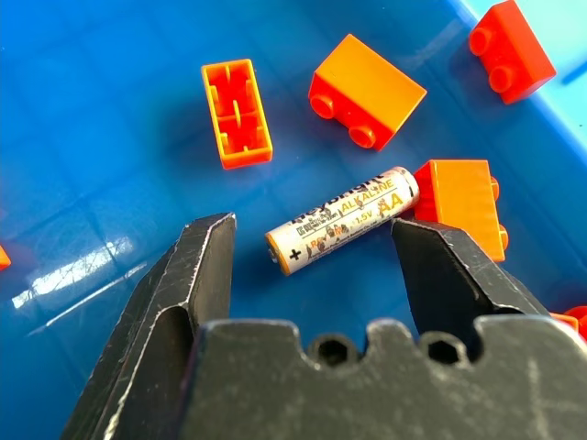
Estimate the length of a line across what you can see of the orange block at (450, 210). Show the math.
Actual size: about 2.6 cm
Opposite edges: (413, 210), (497, 210)
Size in pixels = 497 - 413 = 84 px
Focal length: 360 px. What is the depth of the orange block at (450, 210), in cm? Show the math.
Depth = focal length * actual size / size in pixels = 360 * 2.6 / 84 = 11.1 cm
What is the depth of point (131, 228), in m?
0.121
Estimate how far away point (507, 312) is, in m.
0.062
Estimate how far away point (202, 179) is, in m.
0.127
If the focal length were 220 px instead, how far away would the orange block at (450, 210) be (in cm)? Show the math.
Depth = focal length * actual size / size in pixels = 220 * 2.6 / 84 = 6.8 cm
